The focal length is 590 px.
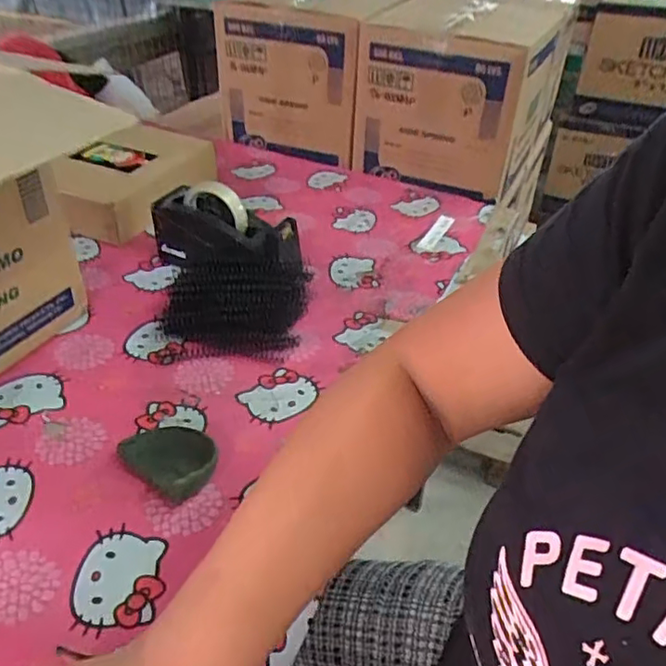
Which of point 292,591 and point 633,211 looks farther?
point 292,591

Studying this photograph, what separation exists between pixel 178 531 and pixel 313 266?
42.6cm

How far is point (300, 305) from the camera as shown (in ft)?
2.43

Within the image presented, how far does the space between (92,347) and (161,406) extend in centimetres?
13.2

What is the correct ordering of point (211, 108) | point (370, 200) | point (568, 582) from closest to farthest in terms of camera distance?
point (568, 582)
point (370, 200)
point (211, 108)

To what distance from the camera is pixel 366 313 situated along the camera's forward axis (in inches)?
30.57

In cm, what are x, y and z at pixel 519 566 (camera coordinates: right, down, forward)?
(7.9, 9.9, 25.0)

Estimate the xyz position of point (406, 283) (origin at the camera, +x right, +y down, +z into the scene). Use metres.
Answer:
(0.105, -0.071, 0.839)

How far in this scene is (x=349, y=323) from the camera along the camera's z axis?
0.76 meters

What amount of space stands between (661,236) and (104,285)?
69.5 centimetres

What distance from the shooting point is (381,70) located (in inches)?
39.22

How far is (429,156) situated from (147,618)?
84.8cm

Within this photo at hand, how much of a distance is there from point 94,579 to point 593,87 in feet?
6.72

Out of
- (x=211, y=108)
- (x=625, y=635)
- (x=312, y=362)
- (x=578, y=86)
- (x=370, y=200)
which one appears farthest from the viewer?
(x=578, y=86)

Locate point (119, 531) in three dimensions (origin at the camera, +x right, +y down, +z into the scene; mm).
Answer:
(-188, 174, 518)

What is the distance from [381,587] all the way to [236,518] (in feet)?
0.88

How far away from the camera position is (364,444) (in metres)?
0.34

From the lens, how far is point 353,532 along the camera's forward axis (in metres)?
0.34

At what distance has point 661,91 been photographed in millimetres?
1896

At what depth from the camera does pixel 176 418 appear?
61.8cm

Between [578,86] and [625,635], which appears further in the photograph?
[578,86]

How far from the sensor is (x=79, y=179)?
0.88 metres

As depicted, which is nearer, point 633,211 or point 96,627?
point 633,211
